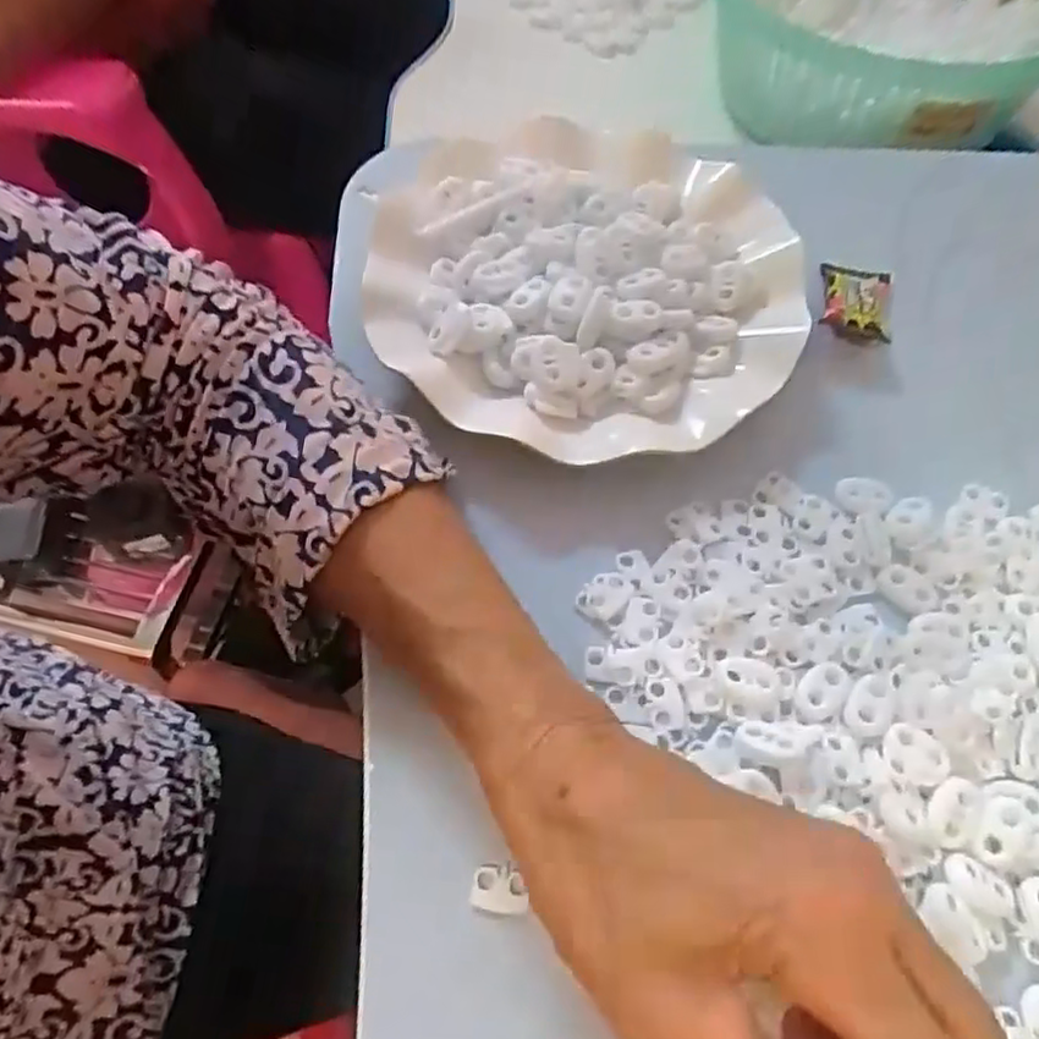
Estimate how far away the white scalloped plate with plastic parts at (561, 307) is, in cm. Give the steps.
Endpoints: (361, 290), (806, 290)
Actual span ≈ 19.1 cm
Span in pixels = 806 - 361 = 445 px
Focal length ≈ 800 px
Distance = focal length * actual span / span in pixels = 800 * 19.1 / 445 = 34.3 cm
